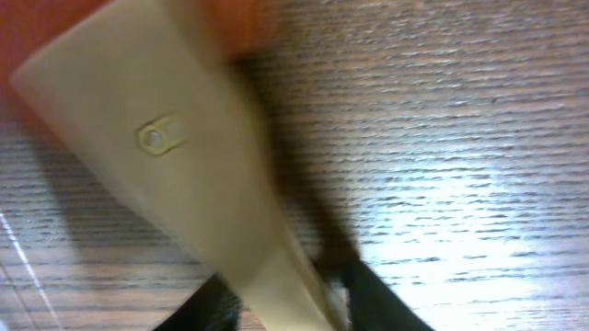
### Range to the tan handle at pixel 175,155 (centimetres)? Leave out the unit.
7.5

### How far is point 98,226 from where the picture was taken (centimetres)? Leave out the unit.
9.1

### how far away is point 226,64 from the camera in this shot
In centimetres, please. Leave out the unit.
7.0

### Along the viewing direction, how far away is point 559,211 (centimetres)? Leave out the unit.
8.7

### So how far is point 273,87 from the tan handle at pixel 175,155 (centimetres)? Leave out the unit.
3.0

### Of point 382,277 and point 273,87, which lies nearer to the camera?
point 273,87

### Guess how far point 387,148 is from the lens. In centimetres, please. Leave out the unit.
8.0

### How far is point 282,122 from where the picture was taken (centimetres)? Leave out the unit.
7.7

